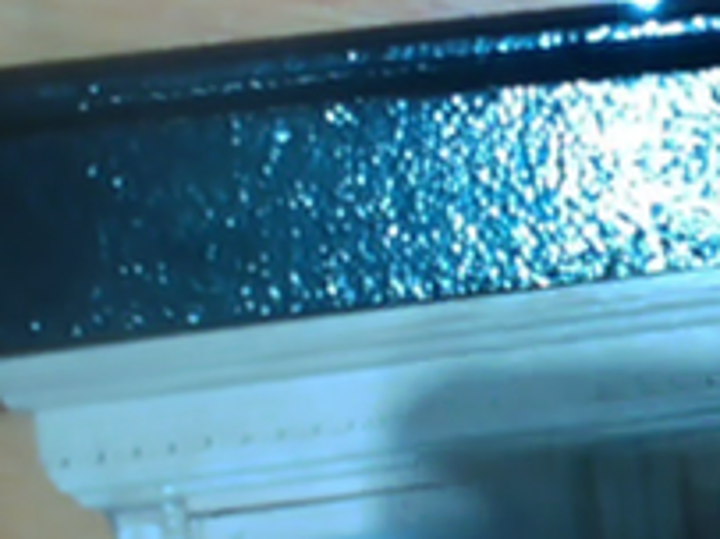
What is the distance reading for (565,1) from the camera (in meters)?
0.232

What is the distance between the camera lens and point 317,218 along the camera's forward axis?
22.4 cm

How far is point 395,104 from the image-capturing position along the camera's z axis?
0.727 feet

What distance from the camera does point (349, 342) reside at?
205 mm

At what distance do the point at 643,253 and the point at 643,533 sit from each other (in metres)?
0.038

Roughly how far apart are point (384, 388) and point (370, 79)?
0.044 metres

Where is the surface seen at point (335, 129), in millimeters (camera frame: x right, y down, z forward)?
(-3, -19, 223)

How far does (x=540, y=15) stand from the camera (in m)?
0.219

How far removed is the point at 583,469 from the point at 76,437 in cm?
6.6

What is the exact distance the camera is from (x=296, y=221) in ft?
0.737

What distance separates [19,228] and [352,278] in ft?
0.153

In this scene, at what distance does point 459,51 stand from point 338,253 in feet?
0.107

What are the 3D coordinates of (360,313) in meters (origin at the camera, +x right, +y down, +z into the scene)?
(0.000, 0.006, 0.206)

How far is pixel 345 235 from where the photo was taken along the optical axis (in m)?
0.223

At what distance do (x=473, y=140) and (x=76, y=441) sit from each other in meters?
0.066

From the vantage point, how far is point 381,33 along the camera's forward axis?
0.223 m

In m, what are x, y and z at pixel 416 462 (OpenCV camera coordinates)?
(0.007, 0.026, 0.212)

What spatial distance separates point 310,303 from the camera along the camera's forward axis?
8.85 inches
